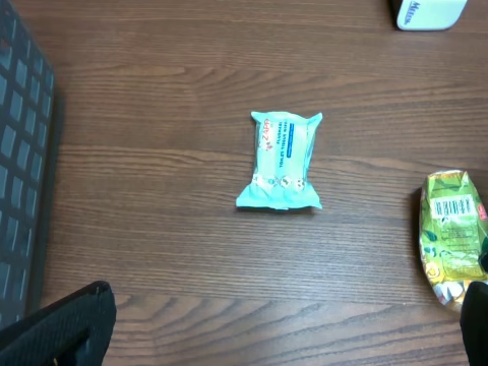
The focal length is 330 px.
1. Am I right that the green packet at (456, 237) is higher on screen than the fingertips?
yes
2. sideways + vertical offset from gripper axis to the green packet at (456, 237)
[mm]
166 to the right, 111 down
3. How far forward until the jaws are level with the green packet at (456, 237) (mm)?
188
